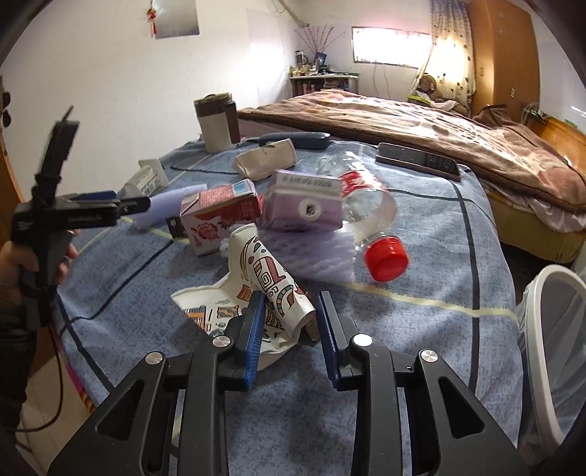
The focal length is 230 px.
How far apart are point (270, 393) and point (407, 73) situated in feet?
9.754

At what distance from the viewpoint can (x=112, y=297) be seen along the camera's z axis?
0.572ft

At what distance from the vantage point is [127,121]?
0.928 meters

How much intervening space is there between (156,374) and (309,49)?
10.320 ft

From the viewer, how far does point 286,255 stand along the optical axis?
0.156 m

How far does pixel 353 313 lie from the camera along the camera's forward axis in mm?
148

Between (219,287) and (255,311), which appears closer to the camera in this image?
(255,311)

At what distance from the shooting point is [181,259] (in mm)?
210

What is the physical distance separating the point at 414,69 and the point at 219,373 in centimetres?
297.8

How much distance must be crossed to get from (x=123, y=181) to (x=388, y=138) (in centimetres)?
137.1

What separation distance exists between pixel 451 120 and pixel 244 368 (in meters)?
1.720

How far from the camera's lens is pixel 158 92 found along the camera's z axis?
1.011 m

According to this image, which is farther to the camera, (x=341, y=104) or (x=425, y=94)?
(x=425, y=94)

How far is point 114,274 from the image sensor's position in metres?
0.199

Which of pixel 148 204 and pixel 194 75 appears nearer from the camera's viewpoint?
pixel 148 204

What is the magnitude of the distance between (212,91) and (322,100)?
0.841 m

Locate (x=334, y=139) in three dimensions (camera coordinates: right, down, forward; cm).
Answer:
(15.2, -33.5, 66.4)

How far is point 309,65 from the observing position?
6.876 feet

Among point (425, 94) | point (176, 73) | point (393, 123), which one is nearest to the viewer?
point (393, 123)

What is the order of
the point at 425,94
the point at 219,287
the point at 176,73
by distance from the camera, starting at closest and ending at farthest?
the point at 219,287, the point at 176,73, the point at 425,94

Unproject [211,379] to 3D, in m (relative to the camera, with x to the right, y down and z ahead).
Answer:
(-0.023, 0.042, 0.058)

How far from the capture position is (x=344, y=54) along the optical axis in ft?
6.437

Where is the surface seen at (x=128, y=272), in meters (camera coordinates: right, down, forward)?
(-0.172, 0.032, 0.201)
